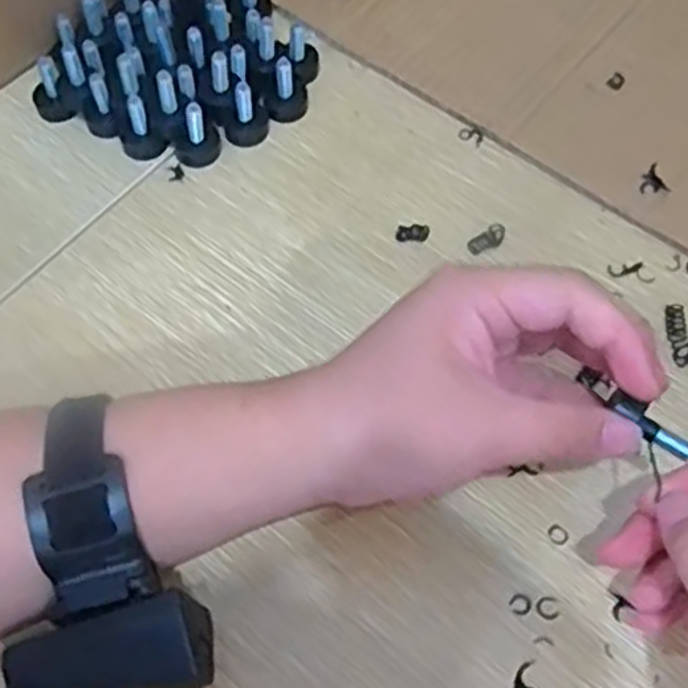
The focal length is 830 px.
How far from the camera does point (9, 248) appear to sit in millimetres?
405

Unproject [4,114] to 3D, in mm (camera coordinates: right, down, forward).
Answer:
(-194, -131, 462)

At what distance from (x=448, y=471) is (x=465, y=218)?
182 millimetres

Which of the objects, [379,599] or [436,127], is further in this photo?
[436,127]

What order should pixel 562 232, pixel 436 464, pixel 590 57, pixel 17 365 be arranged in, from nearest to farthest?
pixel 436 464 → pixel 17 365 → pixel 562 232 → pixel 590 57

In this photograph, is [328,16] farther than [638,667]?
Yes

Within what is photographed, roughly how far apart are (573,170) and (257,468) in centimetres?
24.9

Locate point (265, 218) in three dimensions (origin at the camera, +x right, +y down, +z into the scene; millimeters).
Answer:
(-41, -65, 426)

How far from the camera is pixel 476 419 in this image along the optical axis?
10.92 inches

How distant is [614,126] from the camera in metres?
0.447

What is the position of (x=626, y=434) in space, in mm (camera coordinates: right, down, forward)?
(98, 32, 299)

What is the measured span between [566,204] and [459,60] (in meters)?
0.111

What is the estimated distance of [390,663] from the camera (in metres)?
0.324

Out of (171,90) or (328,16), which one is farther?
(328,16)

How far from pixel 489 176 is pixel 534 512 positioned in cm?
18.1

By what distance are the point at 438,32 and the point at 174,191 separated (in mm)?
185

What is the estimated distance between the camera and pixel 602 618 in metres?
0.337

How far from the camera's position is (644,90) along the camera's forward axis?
459 millimetres

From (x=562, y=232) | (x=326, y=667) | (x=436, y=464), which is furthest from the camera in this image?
(x=562, y=232)

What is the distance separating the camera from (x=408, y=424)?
0.281 m

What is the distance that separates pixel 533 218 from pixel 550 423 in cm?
17.2

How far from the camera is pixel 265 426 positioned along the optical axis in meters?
0.290

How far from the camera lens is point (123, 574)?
294 mm
